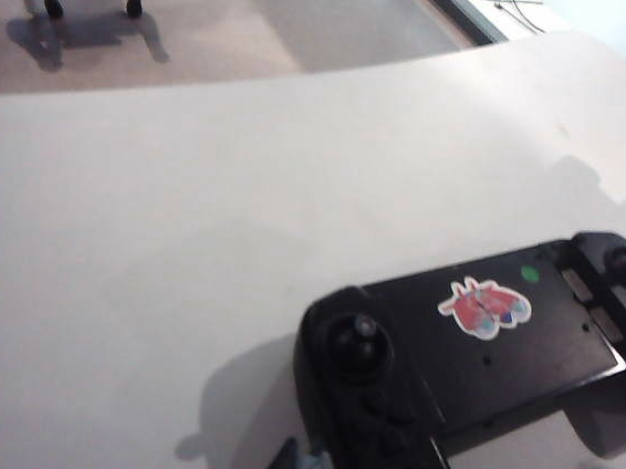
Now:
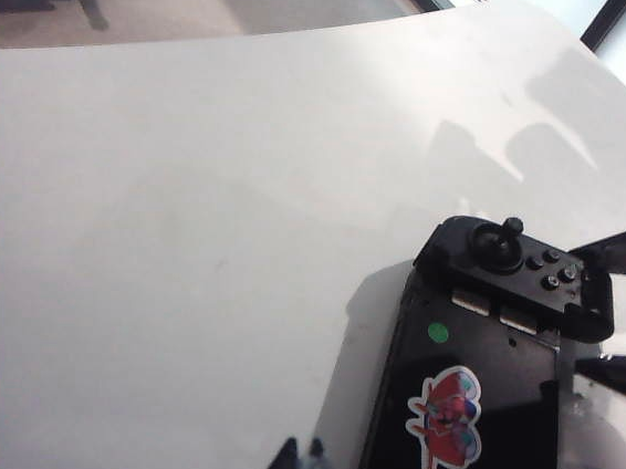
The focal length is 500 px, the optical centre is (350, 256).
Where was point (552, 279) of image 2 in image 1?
moved
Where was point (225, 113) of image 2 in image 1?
[294, 150]
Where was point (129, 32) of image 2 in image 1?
[189, 64]
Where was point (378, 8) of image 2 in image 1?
[425, 35]
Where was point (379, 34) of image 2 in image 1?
[437, 71]
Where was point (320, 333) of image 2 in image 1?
hidden
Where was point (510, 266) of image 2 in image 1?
moved
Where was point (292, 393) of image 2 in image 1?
hidden
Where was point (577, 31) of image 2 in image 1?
out of view
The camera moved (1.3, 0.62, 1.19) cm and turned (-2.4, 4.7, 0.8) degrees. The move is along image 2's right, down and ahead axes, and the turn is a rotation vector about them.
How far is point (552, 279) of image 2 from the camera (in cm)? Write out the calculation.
Match in image 1: it moved, so can't triangulate
Depth ~ 25.8 cm
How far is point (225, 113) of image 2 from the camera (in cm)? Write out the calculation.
Match in image 1: (294, 150)
Lens distortion: small
With the camera's turn undone = (294, 150) rotated by (2.4, -4.7, -0.8) degrees = (250, 127)
Disparity in x = 250 - 225 = 25 px
Pixels from centre = 250 - 350 = -100 px
Depth = (focal length * move right - pixels from centre * move ahead) / disparity = (500 * 1.3 - (-100) * 1.19) / 25 = (650 - (-119)) / 25 = 769 / 25 = 30.8 cm
